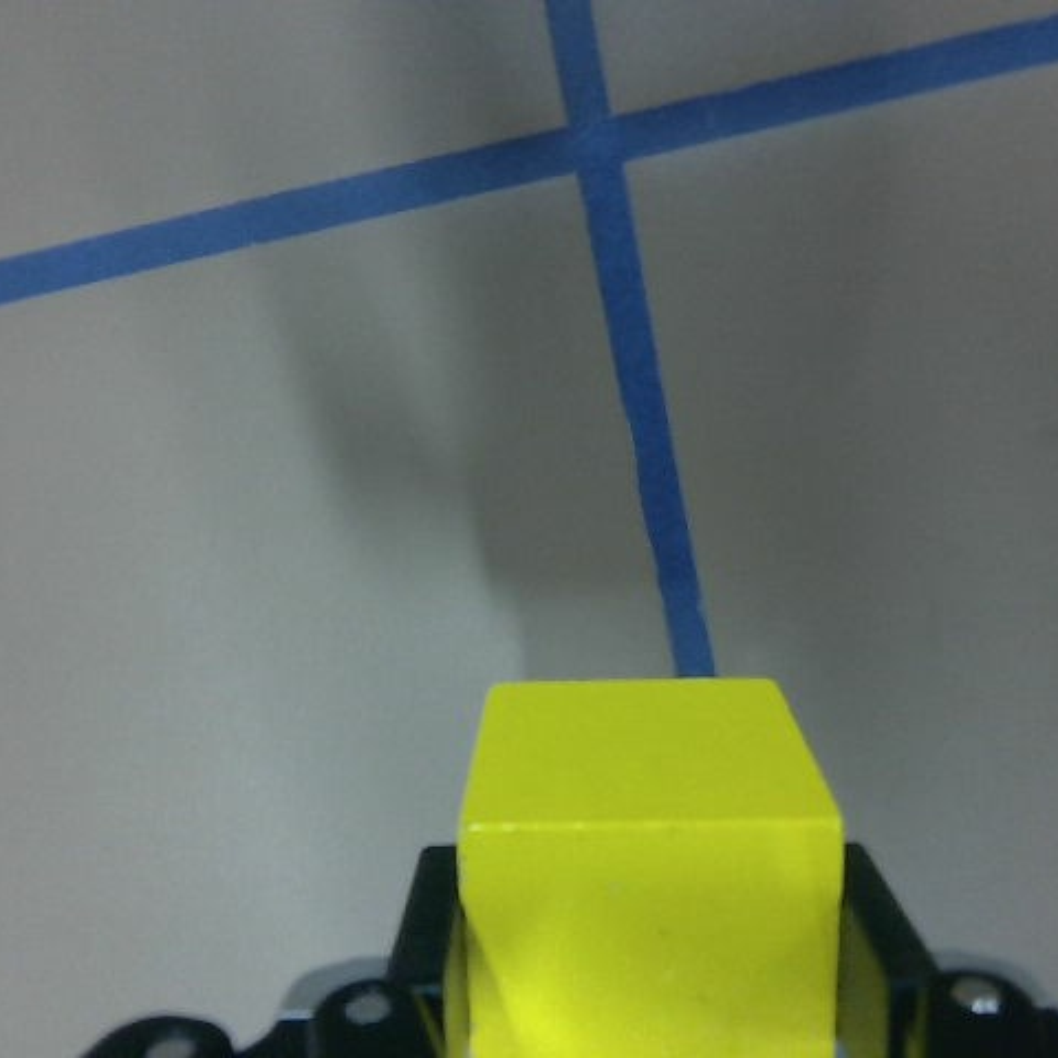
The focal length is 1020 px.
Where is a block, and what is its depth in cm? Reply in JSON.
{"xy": [651, 838], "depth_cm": 13.1}
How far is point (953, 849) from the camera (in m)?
0.26
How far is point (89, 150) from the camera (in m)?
0.23
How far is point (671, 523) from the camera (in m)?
0.24
